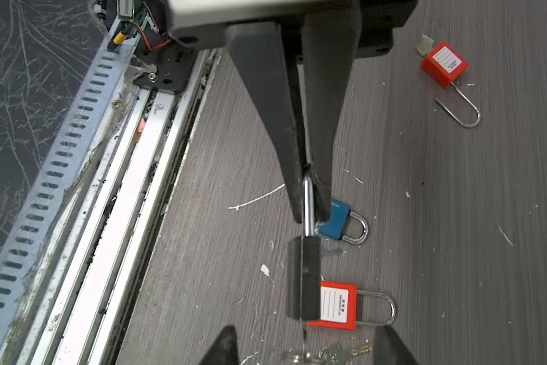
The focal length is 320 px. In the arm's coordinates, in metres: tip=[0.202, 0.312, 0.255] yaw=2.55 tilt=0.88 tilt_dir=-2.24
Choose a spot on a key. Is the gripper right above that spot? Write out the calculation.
Key: at (337, 354)
Where the gripper would land: (285, 315)
Offset right in the picture ~ 0.051 m
Offset up in the picture ~ -0.032 m
Picture right, in the arm's axes = (cos(yaw), sin(yaw)) = (cos(2.55), sin(2.55)) = (-0.830, 0.558)
Picture up, in the arm's axes = (-sin(yaw), cos(yaw)) = (-0.558, -0.830)
Move = offset right * picture right + offset up * picture up = 0.051 * (-0.830, 0.558) + (-0.032) * (-0.558, -0.830) = (-0.024, 0.055) m
Target = tip + move = (0.202, 0.312) + (-0.024, 0.055) = (0.178, 0.367) m
Length of the move = sqrt((-0.024)**2 + 0.055**2) = 0.060 m
Lined up (within 0.02 m)? 0.060 >= 0.02, so no
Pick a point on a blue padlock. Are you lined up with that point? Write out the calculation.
Blue padlock: at (341, 212)
Where the gripper would land: (285, 315)
Offset right in the picture ~ 0.056 m
Offset up in the picture ~ 0.094 m
Picture right, in the arm's axes = (cos(yaw), sin(yaw)) = (cos(2.55), sin(2.55)) = (-0.830, 0.558)
Picture up, in the arm's axes = (-sin(yaw), cos(yaw)) = (-0.558, -0.830)
Move = offset right * picture right + offset up * picture up = 0.056 * (-0.830, 0.558) + 0.094 * (-0.558, -0.830) = (-0.099, -0.047) m
Target = tip + move = (0.202, 0.312) + (-0.099, -0.047) = (0.103, 0.265) m
Length of the move = sqrt((-0.099)**2 + (-0.047)**2) = 0.110 m
Lined up (within 0.02 m)? 0.110 >= 0.02, so no
